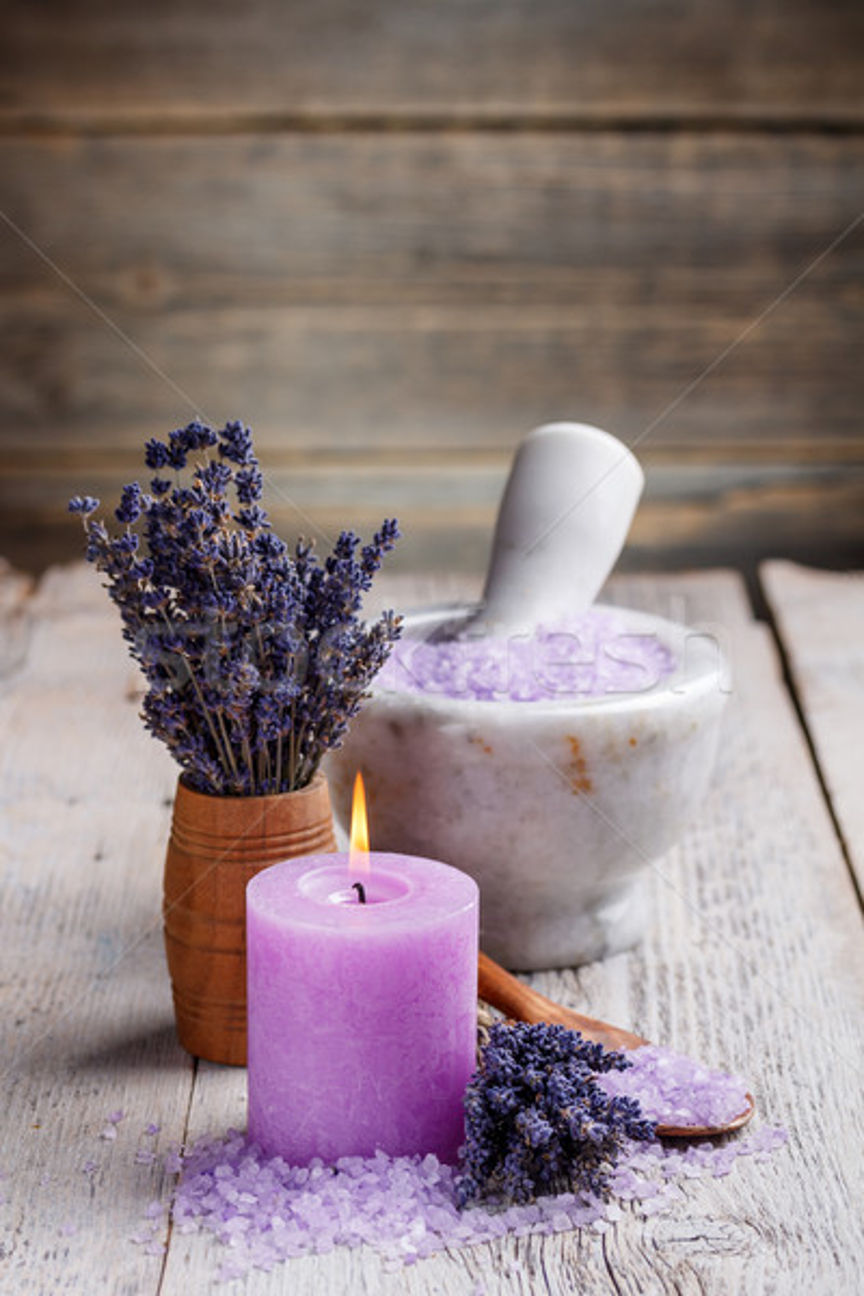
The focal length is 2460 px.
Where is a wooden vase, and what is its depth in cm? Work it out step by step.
Pixel: (221, 901)
Endpoints: (186, 1048), (255, 798)
Size in the image = √((255 − 186)² + (1048 − 798)²) = 259 px
True size ≈ 8.4 cm
Depth = focal length × true size / size in the image = 2460 × 8.4 / 259 = 79.8 cm
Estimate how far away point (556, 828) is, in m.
0.847
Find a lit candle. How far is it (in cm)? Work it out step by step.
Pixel: (359, 1003)
Endpoints: (355, 1154), (359, 817)
Size in the image = √((359 − 355)² + (1154 − 817)²) = 337 px
True size ≈ 9.9 cm
Depth = focal length × true size / size in the image = 2460 × 9.9 / 337 = 72.3 cm
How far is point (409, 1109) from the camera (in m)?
0.727
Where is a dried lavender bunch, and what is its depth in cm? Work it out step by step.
Pixel: (238, 616)
Endpoints: (160, 443), (307, 780)
Size in the image = √((307 − 160)² + (780 − 443)²) = 368 px
True size ≈ 11.5 cm
Depth = focal length × true size / size in the image = 2460 × 11.5 / 368 = 76.9 cm
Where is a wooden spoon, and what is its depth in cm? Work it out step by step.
Pixel: (588, 1027)
Endpoints: (480, 968), (739, 1128)
Size in the image = √((739 − 480)² + (1128 − 968)²) = 304 px
True size ≈ 10.0 cm
Depth = focal length × true size / size in the image = 2460 × 10.0 / 304 = 80.9 cm
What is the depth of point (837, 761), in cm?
107.3
